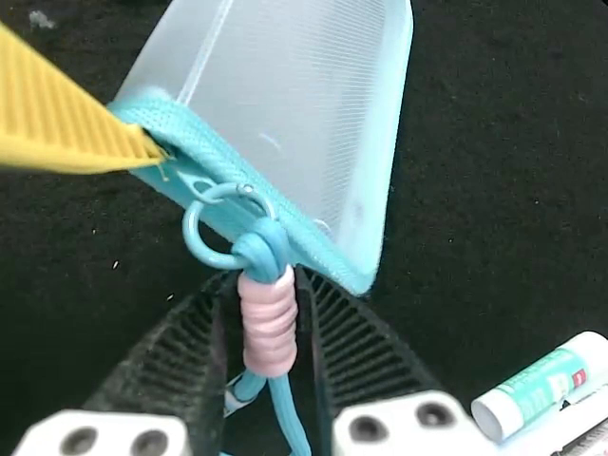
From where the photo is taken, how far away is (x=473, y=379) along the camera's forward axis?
8.71 inches

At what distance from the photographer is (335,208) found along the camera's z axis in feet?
0.762

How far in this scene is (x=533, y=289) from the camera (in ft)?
0.818

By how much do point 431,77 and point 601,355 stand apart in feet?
0.637

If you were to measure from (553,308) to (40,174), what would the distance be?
10.99 inches

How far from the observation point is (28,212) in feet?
0.631

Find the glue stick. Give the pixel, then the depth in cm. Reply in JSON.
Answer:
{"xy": [541, 381], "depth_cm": 22.4}

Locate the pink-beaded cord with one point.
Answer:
(268, 324)

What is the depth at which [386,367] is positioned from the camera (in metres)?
0.091

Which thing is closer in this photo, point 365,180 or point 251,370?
point 251,370

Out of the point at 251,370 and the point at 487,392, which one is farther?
the point at 487,392

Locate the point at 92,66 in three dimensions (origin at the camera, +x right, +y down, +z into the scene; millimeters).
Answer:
(-107, -82, 224)

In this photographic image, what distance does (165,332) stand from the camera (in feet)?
0.331

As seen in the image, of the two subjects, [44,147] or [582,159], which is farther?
[582,159]

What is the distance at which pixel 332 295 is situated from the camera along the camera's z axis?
11.8 centimetres

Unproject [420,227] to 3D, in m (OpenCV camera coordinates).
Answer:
(0.069, 0.001, 0.243)

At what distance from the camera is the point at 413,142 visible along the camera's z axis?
26.2cm

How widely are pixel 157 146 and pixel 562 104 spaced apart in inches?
11.95

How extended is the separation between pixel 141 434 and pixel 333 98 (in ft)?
0.711
